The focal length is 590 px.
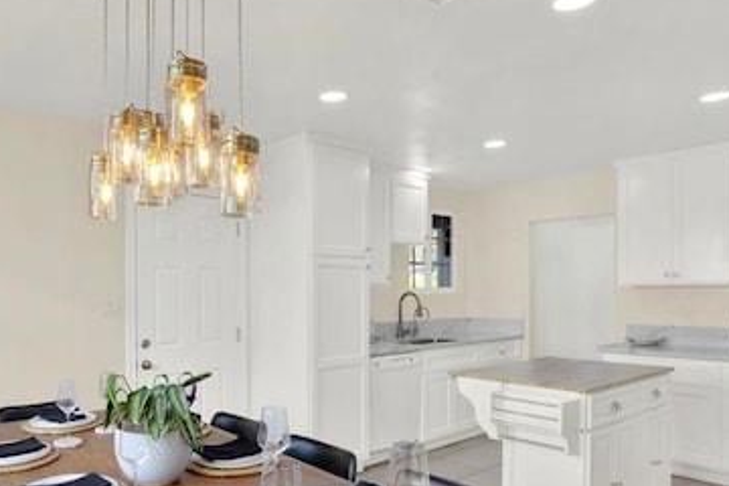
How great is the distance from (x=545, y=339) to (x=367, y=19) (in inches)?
175

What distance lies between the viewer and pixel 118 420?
1643mm

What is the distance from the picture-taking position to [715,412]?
14.3ft

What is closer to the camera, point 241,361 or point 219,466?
point 219,466

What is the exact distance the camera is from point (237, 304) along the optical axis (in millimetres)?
4296

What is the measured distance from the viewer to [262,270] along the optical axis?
170 inches

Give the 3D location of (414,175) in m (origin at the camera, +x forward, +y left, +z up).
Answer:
(5.40, -0.39, 0.57)

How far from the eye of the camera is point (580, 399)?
9.32ft

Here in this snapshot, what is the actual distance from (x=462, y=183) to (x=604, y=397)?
11.3ft

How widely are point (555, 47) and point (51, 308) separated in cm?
302

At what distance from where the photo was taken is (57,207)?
3.38 meters

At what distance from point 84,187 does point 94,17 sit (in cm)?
148

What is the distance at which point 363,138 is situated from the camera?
4310 mm

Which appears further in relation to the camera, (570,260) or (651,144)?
(570,260)

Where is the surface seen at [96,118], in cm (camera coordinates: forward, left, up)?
(354, 168, 78)

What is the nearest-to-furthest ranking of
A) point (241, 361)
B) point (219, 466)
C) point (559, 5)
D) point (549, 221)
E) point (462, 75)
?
point (219, 466), point (559, 5), point (462, 75), point (241, 361), point (549, 221)

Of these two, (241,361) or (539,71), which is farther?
(241,361)

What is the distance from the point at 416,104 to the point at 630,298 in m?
3.04

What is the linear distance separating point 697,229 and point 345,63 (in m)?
3.30

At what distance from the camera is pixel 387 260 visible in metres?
5.01

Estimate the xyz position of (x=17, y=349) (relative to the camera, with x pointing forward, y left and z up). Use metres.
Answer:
(3.13, 2.04, -0.62)

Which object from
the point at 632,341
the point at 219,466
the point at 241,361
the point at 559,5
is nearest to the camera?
the point at 219,466

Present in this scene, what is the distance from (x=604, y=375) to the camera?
126 inches
